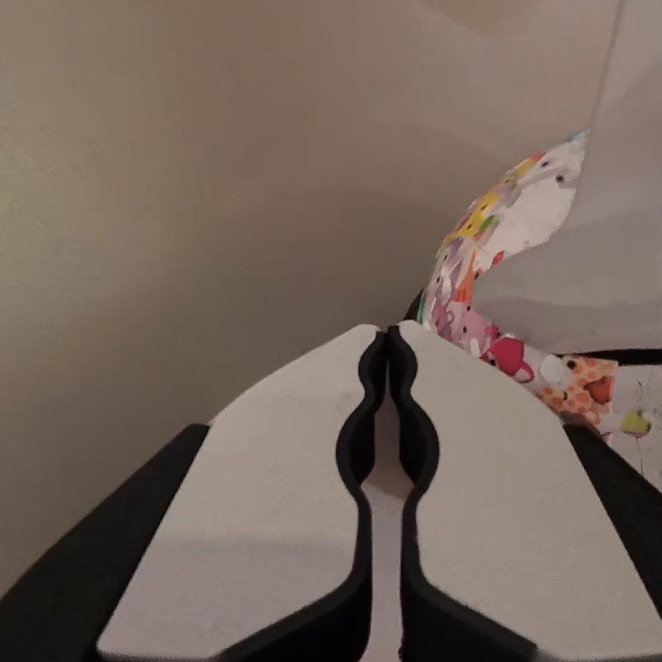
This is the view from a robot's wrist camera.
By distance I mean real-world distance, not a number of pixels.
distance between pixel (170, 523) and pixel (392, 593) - 139 millimetres
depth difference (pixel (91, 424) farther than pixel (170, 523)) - 95 millimetres
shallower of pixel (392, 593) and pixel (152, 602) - pixel (152, 602)
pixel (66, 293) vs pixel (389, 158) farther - pixel (389, 158)
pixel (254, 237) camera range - 198 millimetres
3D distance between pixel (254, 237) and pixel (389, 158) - 59 millimetres
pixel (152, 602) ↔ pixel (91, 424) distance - 115 millimetres
